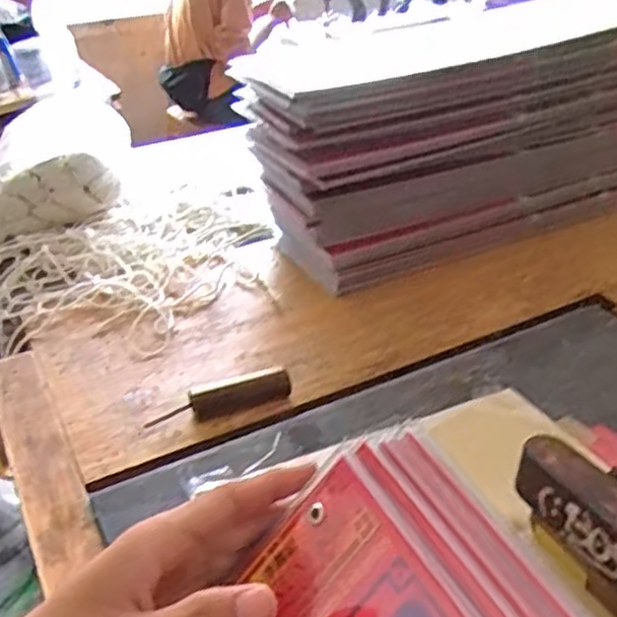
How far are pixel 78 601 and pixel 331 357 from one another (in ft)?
0.883

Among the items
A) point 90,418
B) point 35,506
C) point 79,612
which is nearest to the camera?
point 79,612

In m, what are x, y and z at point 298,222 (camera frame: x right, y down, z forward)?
(-0.008, -0.069, 0.572)

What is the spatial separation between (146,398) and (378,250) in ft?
0.726

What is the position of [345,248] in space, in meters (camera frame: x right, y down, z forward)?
(0.030, -0.049, 0.578)

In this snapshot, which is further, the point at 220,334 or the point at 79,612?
the point at 220,334

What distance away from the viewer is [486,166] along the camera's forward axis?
644 millimetres

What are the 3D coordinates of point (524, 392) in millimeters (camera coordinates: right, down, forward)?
(139, 54, 478)

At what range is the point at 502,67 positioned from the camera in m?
0.592

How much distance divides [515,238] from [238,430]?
30.5 centimetres

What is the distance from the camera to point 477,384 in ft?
1.597

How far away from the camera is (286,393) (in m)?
0.478

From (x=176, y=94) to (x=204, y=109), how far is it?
11.0 cm

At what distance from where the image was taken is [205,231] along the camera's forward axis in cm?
68.0

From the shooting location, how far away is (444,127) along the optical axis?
58.5 cm

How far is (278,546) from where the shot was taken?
32.2 centimetres

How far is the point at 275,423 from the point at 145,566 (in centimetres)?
17.3

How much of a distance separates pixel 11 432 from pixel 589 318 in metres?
0.424

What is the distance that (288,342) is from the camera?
0.535 m

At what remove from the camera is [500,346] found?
1.711 feet

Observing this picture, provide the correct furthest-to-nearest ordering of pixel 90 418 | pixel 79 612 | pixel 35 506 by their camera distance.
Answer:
pixel 90 418 > pixel 35 506 > pixel 79 612

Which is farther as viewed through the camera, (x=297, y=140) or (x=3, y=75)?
(x=3, y=75)

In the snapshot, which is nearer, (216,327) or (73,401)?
(73,401)
